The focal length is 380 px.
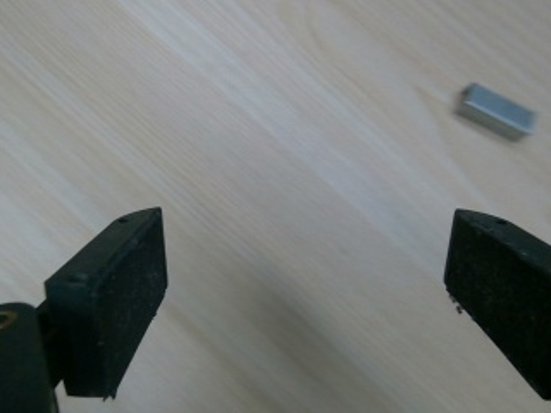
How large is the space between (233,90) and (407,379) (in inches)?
5.64

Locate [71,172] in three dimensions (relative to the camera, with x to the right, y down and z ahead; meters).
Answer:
(-0.083, -0.014, 0.151)

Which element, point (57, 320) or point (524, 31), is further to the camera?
point (524, 31)

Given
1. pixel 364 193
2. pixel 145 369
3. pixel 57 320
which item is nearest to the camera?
pixel 57 320

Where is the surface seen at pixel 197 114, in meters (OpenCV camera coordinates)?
(-0.034, -0.040, 0.164)

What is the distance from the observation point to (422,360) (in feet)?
0.50

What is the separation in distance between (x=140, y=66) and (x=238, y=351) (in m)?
0.13

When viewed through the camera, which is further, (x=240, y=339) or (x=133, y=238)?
(x=240, y=339)

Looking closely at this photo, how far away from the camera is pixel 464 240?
0.296 ft

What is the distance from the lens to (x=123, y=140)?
157 mm

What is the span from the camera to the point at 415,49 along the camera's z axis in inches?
7.38

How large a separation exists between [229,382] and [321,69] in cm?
14.2

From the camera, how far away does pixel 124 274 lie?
0.07 m

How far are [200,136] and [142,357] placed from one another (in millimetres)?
91

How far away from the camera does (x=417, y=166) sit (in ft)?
0.57

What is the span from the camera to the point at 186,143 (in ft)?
0.53

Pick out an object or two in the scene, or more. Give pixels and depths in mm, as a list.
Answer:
- small grey metal block [496,112]: 174 mm

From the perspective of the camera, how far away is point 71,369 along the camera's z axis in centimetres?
6.4
